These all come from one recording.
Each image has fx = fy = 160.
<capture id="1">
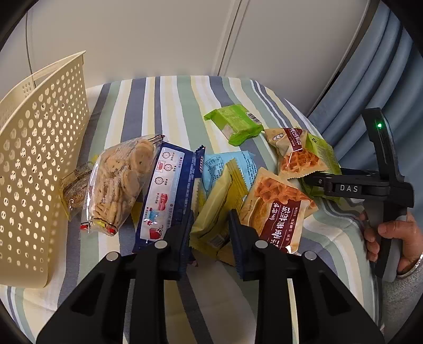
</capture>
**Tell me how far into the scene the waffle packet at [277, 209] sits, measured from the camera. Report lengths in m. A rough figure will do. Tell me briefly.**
Roughly 0.13m from the viewpoint.

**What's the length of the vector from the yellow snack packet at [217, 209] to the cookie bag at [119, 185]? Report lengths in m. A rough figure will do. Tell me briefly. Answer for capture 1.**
Roughly 0.08m in a straight line.

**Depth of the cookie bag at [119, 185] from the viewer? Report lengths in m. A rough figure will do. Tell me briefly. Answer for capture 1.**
Around 0.11m.

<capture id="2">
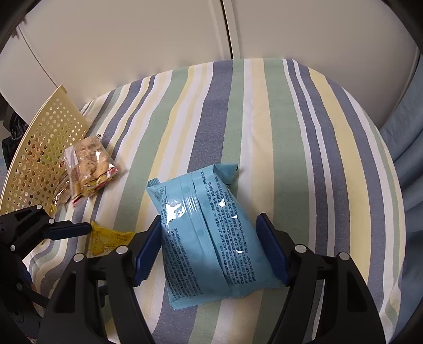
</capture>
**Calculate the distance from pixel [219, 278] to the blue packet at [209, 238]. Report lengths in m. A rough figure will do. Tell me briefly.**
Straight line: 0.03m.

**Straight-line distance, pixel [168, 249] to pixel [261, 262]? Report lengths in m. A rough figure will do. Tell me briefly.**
They're about 0.06m apart.

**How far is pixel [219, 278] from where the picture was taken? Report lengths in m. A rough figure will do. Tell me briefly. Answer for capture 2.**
About 0.09m from the camera.

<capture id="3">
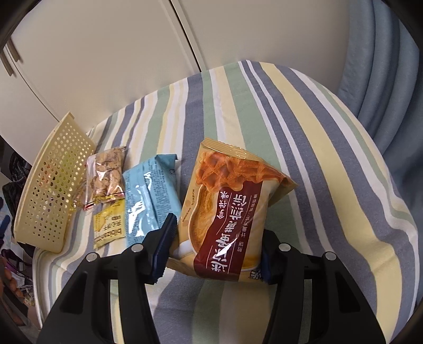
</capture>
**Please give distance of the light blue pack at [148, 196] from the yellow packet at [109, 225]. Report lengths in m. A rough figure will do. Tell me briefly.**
My estimate is 0.08m.

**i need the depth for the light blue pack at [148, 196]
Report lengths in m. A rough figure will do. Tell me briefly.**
0.15m from the camera.

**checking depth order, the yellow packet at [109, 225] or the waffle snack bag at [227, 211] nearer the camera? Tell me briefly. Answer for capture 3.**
The waffle snack bag, by the look of it.

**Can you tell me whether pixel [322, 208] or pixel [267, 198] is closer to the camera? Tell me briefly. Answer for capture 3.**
Closer: pixel [267, 198]

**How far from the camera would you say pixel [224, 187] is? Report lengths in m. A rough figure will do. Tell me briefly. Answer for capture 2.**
About 0.12m.

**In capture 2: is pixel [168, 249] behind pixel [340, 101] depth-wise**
no

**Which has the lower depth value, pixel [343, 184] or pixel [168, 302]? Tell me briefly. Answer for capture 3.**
Pixel [168, 302] sits closer.

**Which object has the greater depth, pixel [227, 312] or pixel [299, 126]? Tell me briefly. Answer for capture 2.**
Pixel [299, 126], I'd say.

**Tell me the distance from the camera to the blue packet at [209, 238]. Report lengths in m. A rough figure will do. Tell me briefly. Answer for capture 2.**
Close to 0.10m.

